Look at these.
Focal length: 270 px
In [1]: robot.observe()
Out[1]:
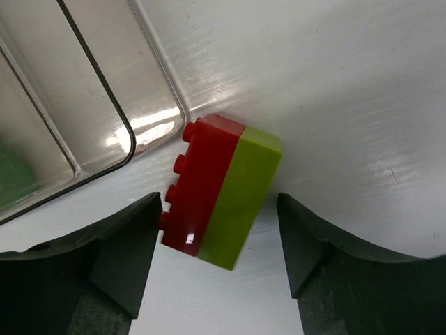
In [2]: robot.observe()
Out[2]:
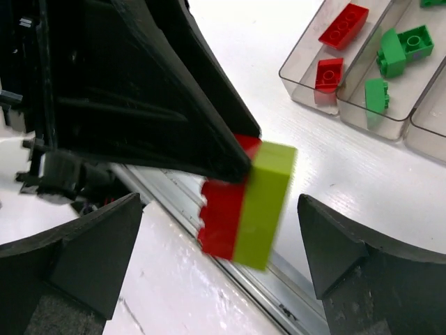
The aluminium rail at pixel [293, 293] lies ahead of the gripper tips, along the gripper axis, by 1.3 centimetres.
